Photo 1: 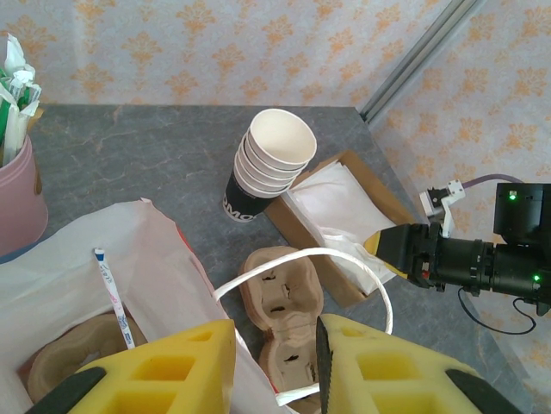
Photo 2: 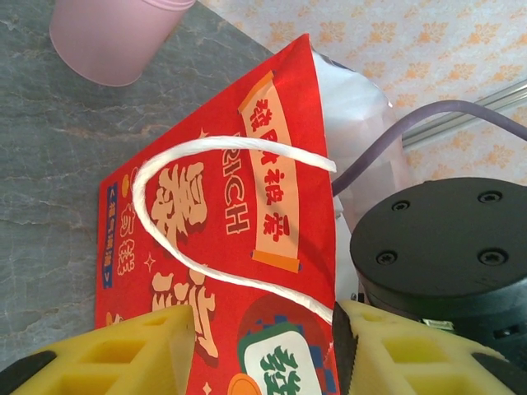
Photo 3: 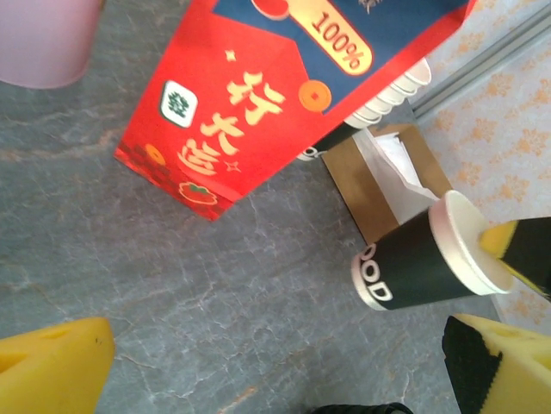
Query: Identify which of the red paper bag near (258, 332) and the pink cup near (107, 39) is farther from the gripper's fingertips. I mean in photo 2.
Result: The pink cup
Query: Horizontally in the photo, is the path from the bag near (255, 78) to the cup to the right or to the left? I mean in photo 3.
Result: Right
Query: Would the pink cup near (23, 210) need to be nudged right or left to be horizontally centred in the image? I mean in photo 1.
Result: Right
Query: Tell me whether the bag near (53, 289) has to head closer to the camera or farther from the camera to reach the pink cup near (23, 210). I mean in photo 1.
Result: Farther
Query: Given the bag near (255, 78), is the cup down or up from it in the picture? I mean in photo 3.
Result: Down
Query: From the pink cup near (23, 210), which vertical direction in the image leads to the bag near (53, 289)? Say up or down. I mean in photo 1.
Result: Down
